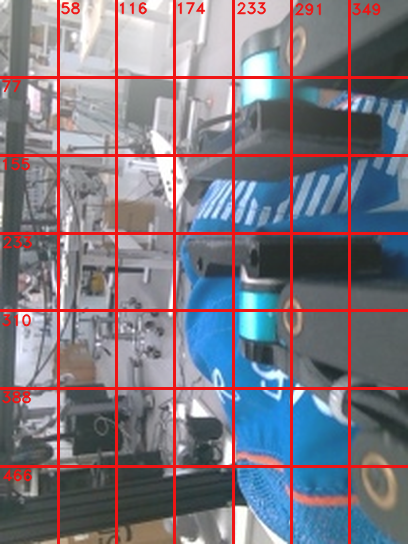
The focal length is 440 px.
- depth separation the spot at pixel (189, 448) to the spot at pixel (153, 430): 3.8 ft
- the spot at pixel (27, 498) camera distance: 3.9 ft
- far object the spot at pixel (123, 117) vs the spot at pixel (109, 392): The spot at pixel (109, 392)
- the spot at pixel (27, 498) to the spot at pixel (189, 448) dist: 3.6 ft
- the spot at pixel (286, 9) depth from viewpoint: 5.7 ft
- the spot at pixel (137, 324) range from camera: 11.6 ft
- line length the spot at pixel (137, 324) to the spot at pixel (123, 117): 5.3 ft
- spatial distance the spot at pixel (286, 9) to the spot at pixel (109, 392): 12.8 ft
